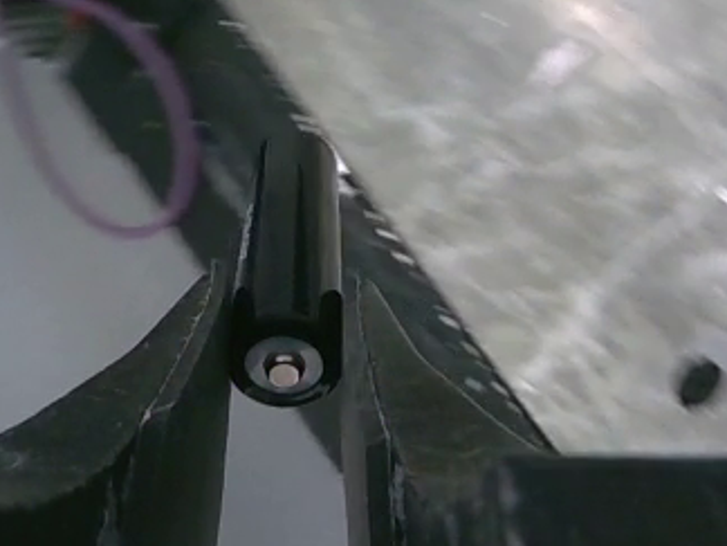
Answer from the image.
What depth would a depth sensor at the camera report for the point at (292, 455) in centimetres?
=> 50.9 cm.
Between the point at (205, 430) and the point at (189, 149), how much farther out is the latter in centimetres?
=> 36.8 cm more distance.
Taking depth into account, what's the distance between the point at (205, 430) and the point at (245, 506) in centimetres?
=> roughly 44.2 cm
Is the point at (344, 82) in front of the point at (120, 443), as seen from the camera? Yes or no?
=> No
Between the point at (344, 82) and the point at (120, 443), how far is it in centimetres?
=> Close to 36.6 cm.
